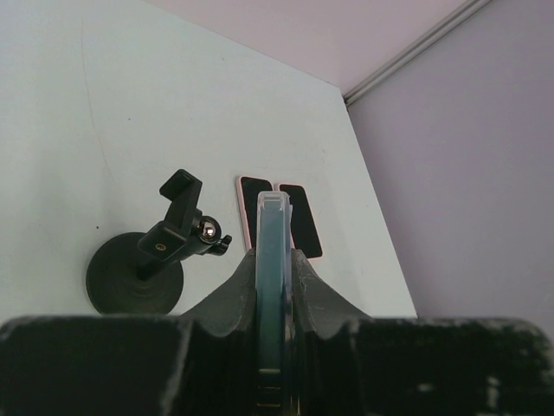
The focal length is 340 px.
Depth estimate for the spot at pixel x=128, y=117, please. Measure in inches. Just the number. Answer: 19
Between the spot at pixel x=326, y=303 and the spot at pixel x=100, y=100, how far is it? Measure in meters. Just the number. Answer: 0.49
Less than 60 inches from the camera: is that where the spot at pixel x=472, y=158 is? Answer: yes
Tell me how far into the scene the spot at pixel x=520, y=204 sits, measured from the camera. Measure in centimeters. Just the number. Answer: 72
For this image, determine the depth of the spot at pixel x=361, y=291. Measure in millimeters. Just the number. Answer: 681
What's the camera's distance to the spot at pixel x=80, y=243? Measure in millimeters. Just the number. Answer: 381
